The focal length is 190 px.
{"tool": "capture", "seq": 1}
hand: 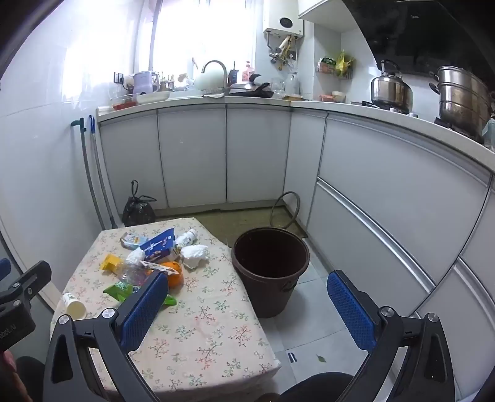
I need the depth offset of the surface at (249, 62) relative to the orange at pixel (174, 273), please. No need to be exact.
Roughly 78 cm.
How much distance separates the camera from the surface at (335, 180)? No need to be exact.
Roughly 75 cm.
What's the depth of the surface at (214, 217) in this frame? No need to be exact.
Roughly 128 cm.
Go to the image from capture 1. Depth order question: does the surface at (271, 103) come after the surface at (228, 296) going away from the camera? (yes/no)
Yes.
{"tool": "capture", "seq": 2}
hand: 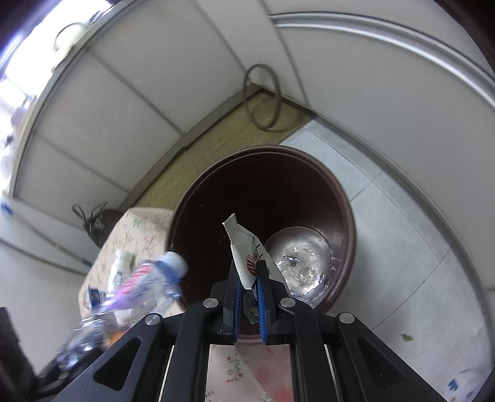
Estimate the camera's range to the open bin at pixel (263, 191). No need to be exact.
Roughly 35 cm.
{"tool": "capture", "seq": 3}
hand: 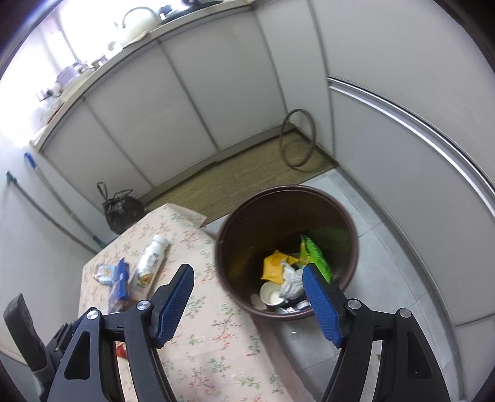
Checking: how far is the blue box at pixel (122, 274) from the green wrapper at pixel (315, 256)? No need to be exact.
Roughly 44 cm.
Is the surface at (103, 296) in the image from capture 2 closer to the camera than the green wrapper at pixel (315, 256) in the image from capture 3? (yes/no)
Yes.
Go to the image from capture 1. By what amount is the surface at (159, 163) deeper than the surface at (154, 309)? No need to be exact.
Roughly 95 cm.
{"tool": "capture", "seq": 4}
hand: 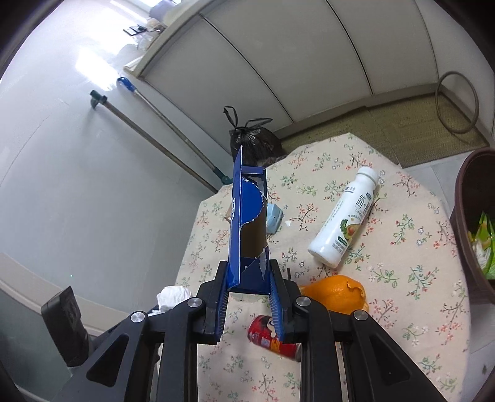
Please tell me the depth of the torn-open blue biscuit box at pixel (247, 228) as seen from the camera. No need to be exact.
Roughly 11 cm.
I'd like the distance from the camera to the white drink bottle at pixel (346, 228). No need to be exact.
Roughly 23 cm.
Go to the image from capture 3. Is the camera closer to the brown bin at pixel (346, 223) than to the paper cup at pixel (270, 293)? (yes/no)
Yes.
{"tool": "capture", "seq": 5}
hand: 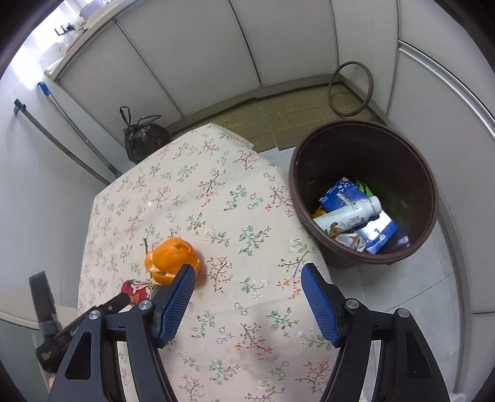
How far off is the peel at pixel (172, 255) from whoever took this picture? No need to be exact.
Roughly 26 cm.
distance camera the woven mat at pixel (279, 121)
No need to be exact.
Roughly 72 cm.
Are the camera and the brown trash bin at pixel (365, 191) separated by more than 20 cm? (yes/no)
Yes.
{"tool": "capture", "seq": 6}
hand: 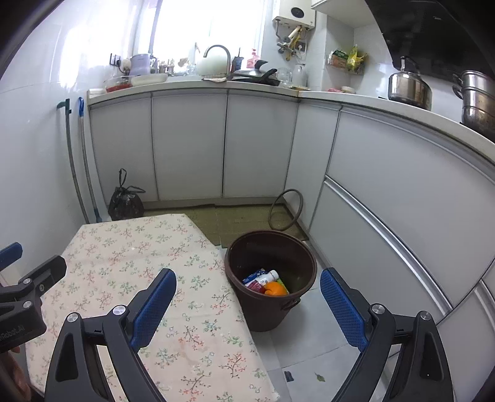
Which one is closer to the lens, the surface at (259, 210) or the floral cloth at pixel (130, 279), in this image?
The floral cloth at pixel (130, 279).
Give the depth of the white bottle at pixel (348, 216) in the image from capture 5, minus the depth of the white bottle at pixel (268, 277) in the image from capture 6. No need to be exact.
-26 cm.
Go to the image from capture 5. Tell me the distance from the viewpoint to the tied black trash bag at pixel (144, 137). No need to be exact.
Roughly 67 cm.
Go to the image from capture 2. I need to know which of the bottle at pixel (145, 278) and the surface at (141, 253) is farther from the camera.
The surface at (141, 253).
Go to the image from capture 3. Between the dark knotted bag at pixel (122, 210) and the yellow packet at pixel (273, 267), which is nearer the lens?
The yellow packet.
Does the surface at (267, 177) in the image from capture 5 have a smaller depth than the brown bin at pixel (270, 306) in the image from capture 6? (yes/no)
Yes.
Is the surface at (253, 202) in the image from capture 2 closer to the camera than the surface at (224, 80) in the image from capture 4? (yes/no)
Yes.
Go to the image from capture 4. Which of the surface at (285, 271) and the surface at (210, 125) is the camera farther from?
The surface at (210, 125).
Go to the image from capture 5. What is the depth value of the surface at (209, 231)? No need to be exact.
Roughly 31 cm.
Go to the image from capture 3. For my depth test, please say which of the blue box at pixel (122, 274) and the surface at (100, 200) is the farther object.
The surface at (100, 200).
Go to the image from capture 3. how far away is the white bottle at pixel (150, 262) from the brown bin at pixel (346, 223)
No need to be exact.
Roughly 41 cm.
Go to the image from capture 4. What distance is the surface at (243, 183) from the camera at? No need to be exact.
Roughly 12 cm.
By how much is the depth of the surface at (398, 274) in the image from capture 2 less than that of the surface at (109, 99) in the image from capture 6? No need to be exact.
32 cm.
